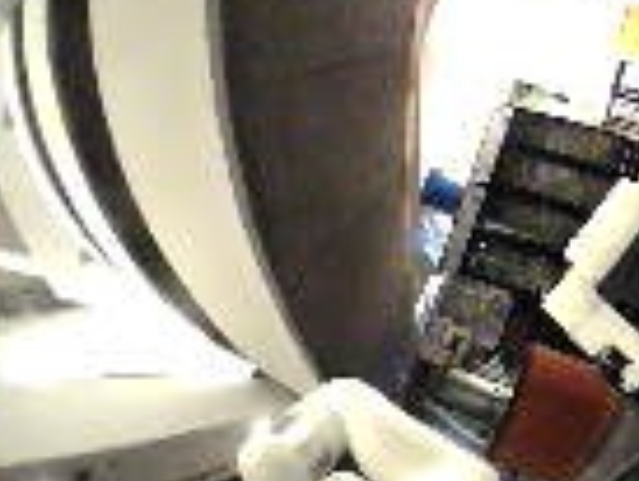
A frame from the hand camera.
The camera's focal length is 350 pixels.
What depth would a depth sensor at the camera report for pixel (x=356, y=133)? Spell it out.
Two hundred forty-five centimetres
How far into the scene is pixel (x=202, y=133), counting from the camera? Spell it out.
One hundred sixty-nine centimetres
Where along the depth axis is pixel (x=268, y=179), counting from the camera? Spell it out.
One hundred ninety-seven centimetres
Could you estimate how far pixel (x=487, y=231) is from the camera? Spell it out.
Three hundred thirty-two centimetres
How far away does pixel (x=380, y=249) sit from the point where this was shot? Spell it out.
Three hundred forty-one centimetres
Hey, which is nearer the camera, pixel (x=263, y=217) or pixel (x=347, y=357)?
Pixel (x=263, y=217)
